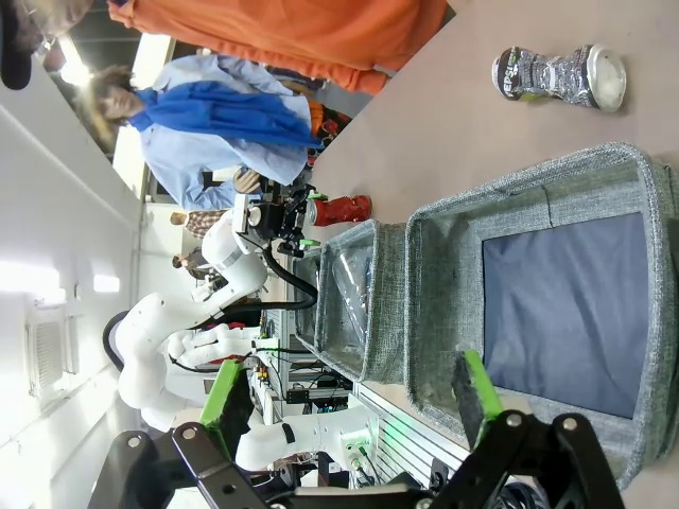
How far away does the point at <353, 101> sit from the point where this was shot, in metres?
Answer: 2.653 metres
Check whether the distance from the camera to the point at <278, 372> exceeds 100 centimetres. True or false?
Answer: true
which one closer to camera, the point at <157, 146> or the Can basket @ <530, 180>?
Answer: the Can basket @ <530, 180>
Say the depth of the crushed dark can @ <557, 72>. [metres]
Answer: 0.260 metres
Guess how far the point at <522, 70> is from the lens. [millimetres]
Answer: 298 millimetres
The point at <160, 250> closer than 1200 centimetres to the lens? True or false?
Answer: true
